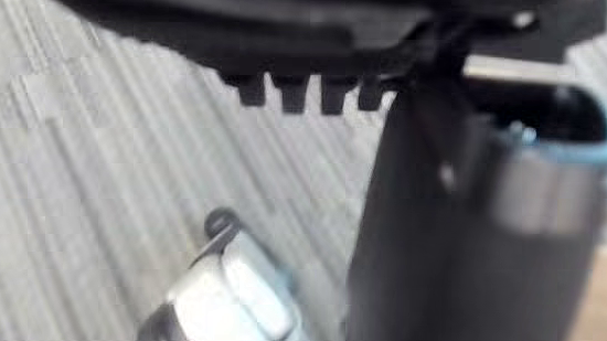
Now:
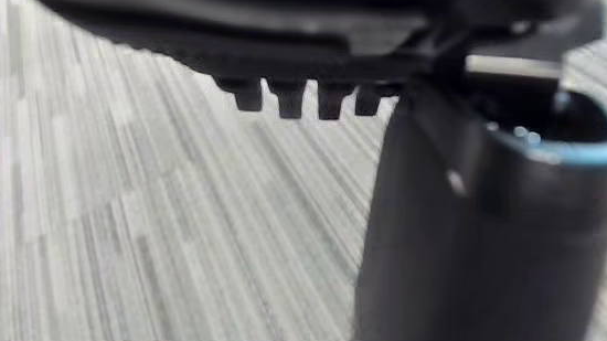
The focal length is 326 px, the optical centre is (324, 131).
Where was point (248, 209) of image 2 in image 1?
[158, 104]
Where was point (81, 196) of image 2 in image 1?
out of view
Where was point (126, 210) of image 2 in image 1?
[29, 93]
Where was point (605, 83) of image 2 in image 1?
hidden
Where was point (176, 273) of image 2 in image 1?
[87, 153]
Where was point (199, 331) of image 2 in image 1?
[112, 199]
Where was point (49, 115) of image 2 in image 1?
out of view
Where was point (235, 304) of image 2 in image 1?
[145, 180]
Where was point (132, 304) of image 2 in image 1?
[47, 176]
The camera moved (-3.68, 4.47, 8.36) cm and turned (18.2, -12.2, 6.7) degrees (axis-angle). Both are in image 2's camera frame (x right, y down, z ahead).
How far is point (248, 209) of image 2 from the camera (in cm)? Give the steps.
Match in image 1: (158, 104)
Lens distortion: small
Without the rotation = (158, 104) rotated by (-18.2, 12.2, -6.7) degrees = (239, 222)
Parallax in y = 222 - 209 = 13 px
Pixels from centre = 222 - 131 = 91 px
Depth = (focal length * move down - pixels from centre * move ahead) / parallax = (326 * 4.47 - 91 * 8.36) / 13 = (1457.22 - 760.76) / 13 = 696.46 / 13 = 53.6 cm
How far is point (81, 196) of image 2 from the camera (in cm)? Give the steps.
Match in image 1: out of view, so can't triangulate
Estimated depth ~ 55.5 cm
